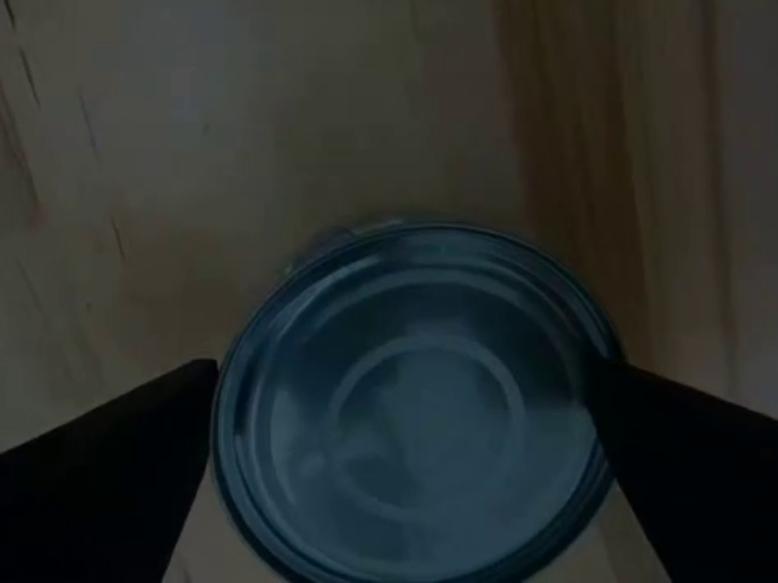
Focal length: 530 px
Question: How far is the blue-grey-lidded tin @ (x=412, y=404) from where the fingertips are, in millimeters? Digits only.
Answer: 5

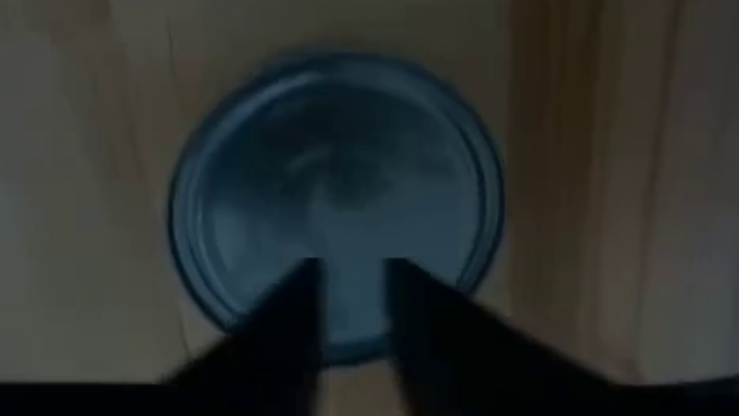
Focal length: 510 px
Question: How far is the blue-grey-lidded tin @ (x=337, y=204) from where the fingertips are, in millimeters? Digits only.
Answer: 35

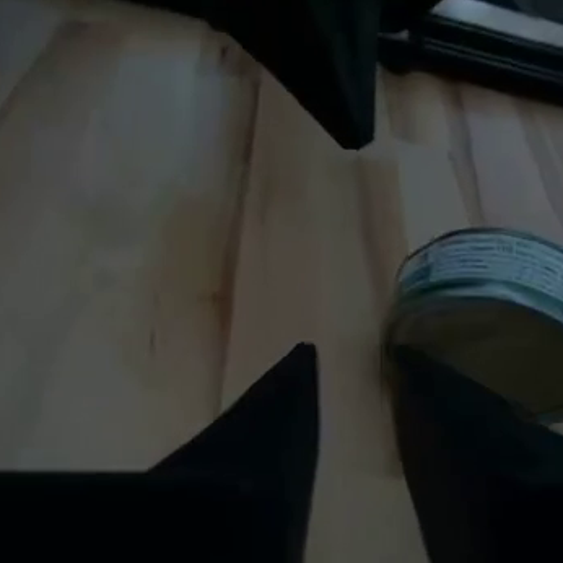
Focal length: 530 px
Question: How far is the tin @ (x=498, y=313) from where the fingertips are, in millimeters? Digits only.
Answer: 88

